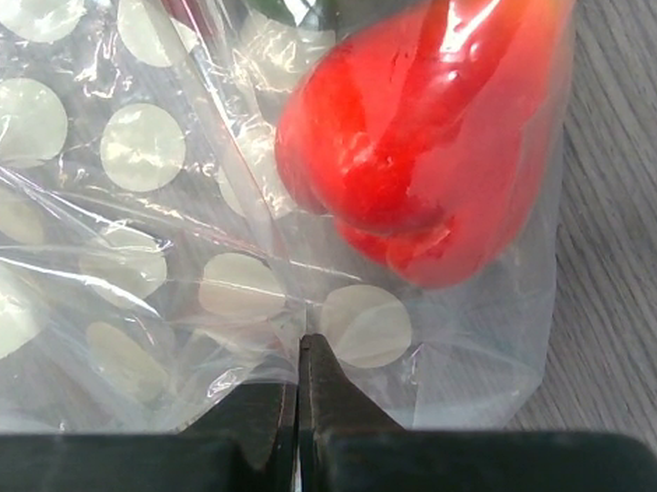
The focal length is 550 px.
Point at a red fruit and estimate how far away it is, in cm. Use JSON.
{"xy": [400, 132], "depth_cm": 10.8}
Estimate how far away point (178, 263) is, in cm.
18.6
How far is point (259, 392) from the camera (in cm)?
10.1
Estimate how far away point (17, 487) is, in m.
0.033
